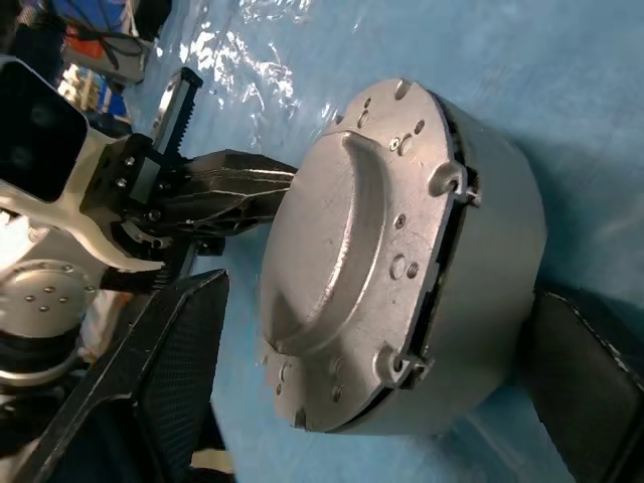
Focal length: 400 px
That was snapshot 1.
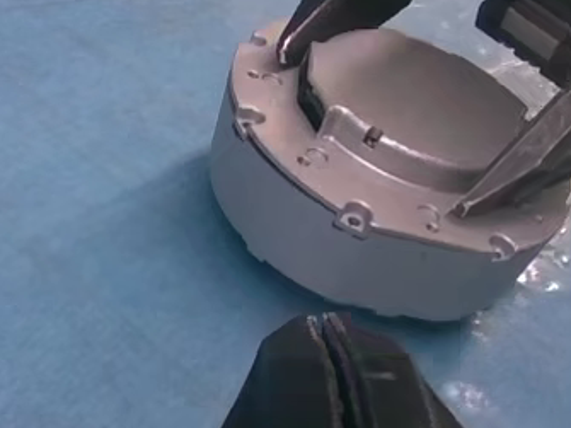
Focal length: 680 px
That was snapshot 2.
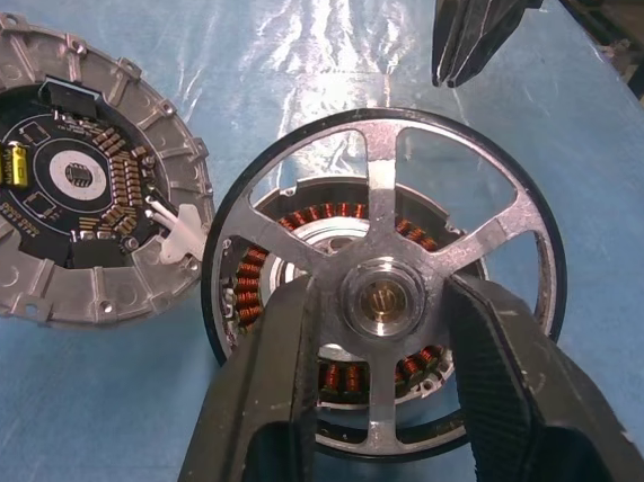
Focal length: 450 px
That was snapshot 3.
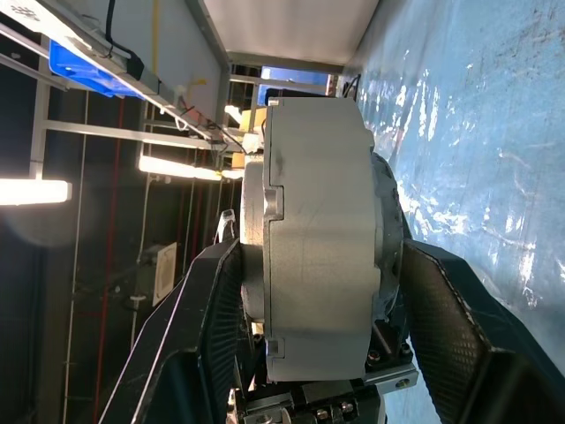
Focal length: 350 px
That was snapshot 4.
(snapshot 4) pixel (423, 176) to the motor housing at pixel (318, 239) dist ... 0.300m
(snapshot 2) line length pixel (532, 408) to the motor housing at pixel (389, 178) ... 0.065m
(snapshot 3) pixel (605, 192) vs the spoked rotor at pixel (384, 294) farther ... pixel (605, 192)
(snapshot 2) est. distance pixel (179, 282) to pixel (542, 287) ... 0.106m
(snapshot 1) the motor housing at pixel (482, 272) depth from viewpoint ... 0.072m
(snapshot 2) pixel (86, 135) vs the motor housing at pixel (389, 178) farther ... pixel (86, 135)
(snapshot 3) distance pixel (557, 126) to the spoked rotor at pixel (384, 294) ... 0.225m
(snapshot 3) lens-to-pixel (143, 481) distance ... 0.133m
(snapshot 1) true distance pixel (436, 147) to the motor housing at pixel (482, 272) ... 0.024m
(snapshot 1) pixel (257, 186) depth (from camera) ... 0.128m
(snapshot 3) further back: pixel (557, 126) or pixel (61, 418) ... pixel (557, 126)
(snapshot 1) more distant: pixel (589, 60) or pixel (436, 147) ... pixel (589, 60)
